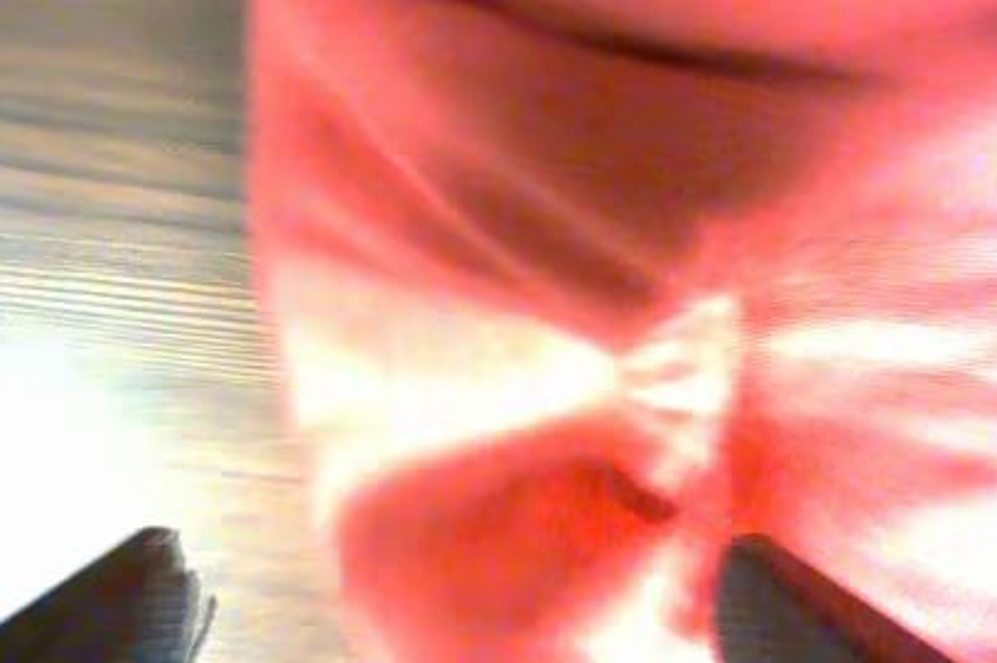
My fingers vs the fabric at (x=747, y=121): how far apart, left to right (inches)? Answer: Right: 2.4 inches
What's the tool-frame vertical offset between the gripper's line and the fabric at (x=747, y=121) (inches)? Answer: Up: 1.3 inches
How far should I advance the hand so its fingertips are level with the fabric at (x=747, y=121) (inches)? Answer: 3.6 inches
